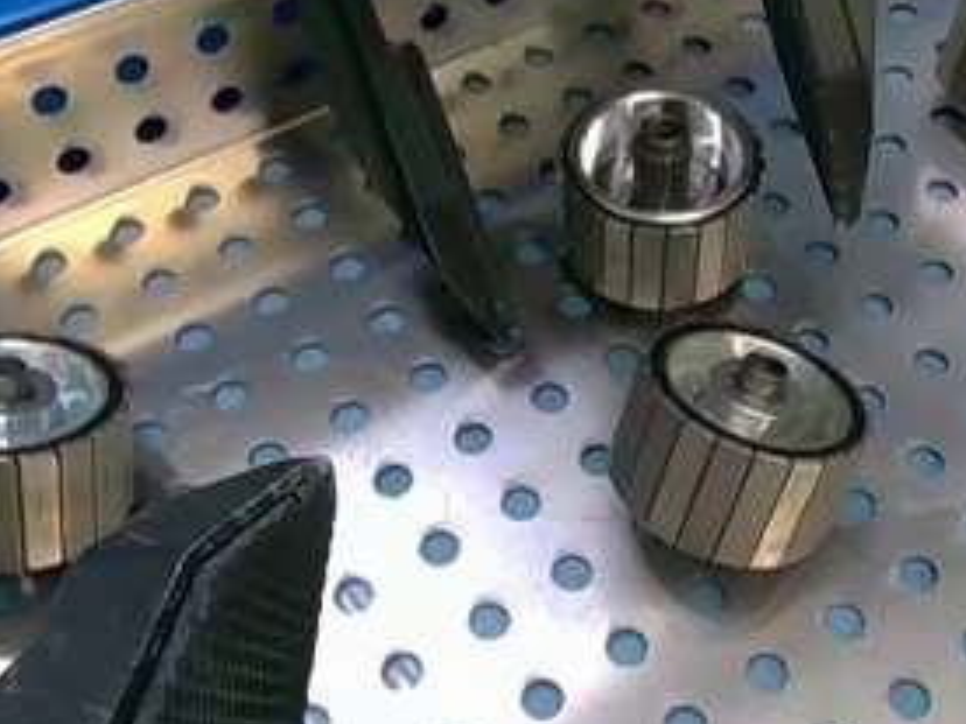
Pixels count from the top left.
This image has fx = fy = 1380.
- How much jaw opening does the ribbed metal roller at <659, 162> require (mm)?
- 32 millimeters or so.
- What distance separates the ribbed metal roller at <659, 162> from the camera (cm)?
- That's 23.1 centimeters.
